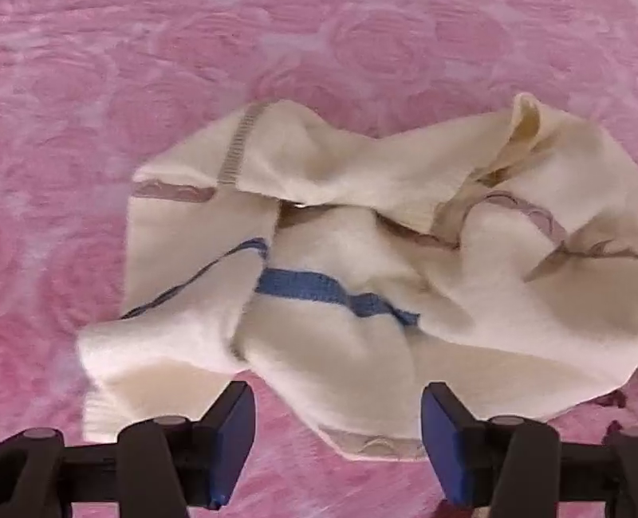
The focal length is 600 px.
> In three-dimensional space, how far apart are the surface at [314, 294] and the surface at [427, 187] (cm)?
13.6 cm
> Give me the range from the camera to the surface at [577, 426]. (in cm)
40.2 cm
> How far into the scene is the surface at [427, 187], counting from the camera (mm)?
475 mm
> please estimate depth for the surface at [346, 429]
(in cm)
37.2 cm
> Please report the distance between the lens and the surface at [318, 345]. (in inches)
15.8 in
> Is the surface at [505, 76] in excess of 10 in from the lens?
yes
